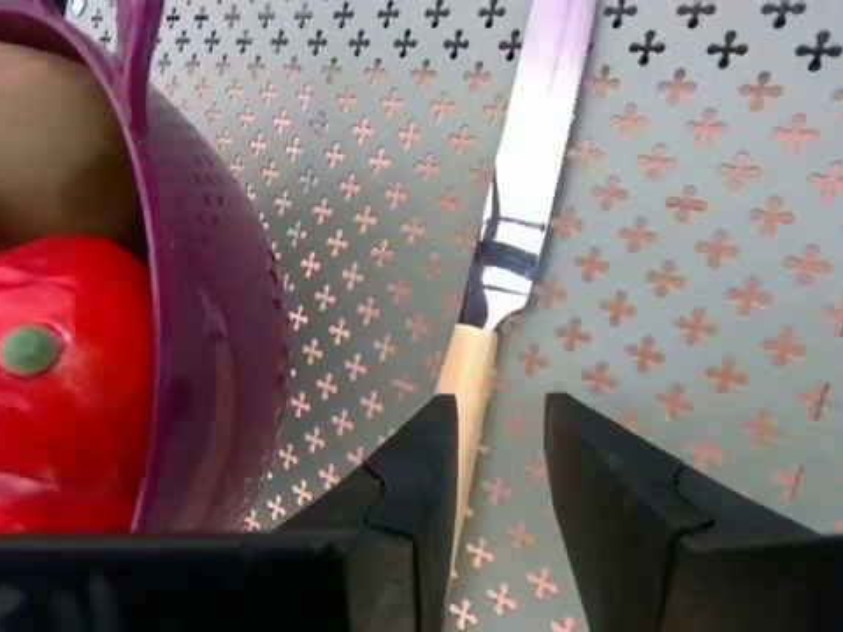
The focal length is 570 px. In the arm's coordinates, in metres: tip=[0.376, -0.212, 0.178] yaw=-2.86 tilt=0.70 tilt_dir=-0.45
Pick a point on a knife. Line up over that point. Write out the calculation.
Knife: at (494, 264)
Where the gripper would land: (543, 408)
Gap right in the image ≈ -0.010 m
Gap up in the image ≈ 0.033 m
Image right, in the arm's axes = (cos(yaw), sin(yaw)) = (cos(-2.86), sin(-2.86)) = (-0.961, -0.278)
Image up, in the arm's axes = (-sin(yaw), cos(yaw)) = (0.278, -0.961)
Move = gap right * image right + gap up * image up = -0.010 * (-0.961, -0.278) + 0.033 * (0.278, -0.961) = (0.019, -0.029) m
Goal = tip + move = (0.376, -0.212) + (0.019, -0.029) = (0.395, -0.241) m
Length of the move = sqrt(0.019^2 + (-0.029)^2) = 0.035 m
Already lined up (within 0.02 m)? 0.035 >= 0.02, so no
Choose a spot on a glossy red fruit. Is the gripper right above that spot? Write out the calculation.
Glossy red fruit: at (39, 404)
Where the gripper would land: (543, 408)
Gap right in the image ≈ -0.040 m
Gap up in the image ≈ 0.004 m
Image right, in the arm's axes = (cos(yaw), sin(yaw)) = (cos(-2.86), sin(-2.86)) = (-0.961, -0.278)
Image up, in the arm's axes = (-sin(yaw), cos(yaw)) = (0.278, -0.961)
Move = gap right * image right + gap up * image up = -0.040 * (-0.961, -0.278) + 0.004 * (0.278, -0.961) = (0.040, 0.007) m
Goal = tip + move = (0.376, -0.212) + (0.040, 0.007) = (0.416, -0.205) m
Length of the move = sqrt(0.040^2 + 0.007^2) = 0.041 m
Lined up (within 0.02 m)? 0.041 >= 0.02, so no
